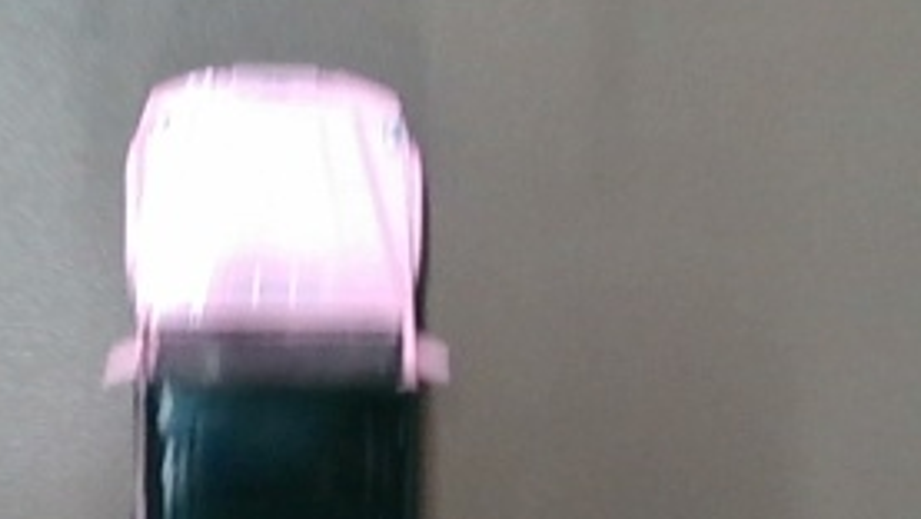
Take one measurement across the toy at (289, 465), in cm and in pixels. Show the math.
Physical span ≈ 4.3 cm
Edge pixels: (137, 465), (423, 465)
Span in pixels = 423 - 137 = 286 px
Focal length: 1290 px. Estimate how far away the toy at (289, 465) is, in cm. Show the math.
Depth = focal length * physical span / span in pixels = 1290 * 4.3 / 286 = 19.4 cm
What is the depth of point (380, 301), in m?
0.211
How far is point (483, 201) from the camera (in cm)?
25.0
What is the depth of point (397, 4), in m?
0.245
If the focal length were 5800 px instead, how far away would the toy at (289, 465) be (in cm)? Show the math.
Depth = focal length * physical span / span in pixels = 5800 * 4.3 / 286 = 87.2 cm
